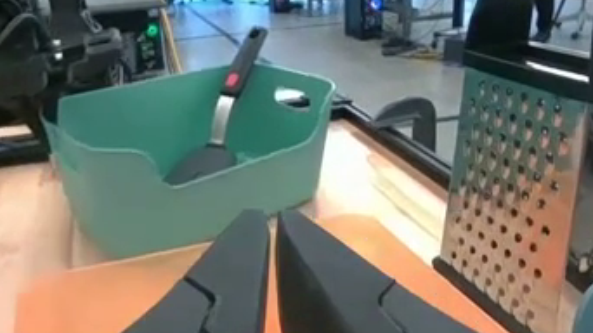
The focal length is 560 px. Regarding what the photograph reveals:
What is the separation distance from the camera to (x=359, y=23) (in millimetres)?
5041

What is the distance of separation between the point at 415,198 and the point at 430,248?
10.1 centimetres

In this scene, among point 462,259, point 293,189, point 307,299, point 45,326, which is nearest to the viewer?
point 307,299

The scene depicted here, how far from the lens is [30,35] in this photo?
410 millimetres

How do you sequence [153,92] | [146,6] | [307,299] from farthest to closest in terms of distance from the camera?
1. [146,6]
2. [153,92]
3. [307,299]

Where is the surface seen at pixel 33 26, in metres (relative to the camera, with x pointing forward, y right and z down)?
(0.410, -0.204, -0.109)

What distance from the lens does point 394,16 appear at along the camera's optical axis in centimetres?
496.9

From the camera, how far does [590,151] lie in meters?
0.343

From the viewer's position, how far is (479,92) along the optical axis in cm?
41.0

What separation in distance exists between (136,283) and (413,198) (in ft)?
1.074

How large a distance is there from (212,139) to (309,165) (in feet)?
0.471

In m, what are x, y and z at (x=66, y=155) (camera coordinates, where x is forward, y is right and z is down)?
(0.454, -0.194, -0.009)

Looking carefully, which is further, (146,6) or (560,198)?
(146,6)

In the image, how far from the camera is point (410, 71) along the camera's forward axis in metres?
3.949

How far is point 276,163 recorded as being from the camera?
496 millimetres

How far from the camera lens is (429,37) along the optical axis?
473.1cm

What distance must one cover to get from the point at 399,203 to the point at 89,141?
1.082 feet

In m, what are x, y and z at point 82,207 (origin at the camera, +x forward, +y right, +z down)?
(0.472, -0.187, 0.036)

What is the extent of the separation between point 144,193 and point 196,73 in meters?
0.210

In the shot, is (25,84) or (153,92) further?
(153,92)

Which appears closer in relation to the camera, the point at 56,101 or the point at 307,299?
the point at 307,299

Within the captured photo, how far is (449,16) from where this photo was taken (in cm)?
487.5

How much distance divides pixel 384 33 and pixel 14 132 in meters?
4.513
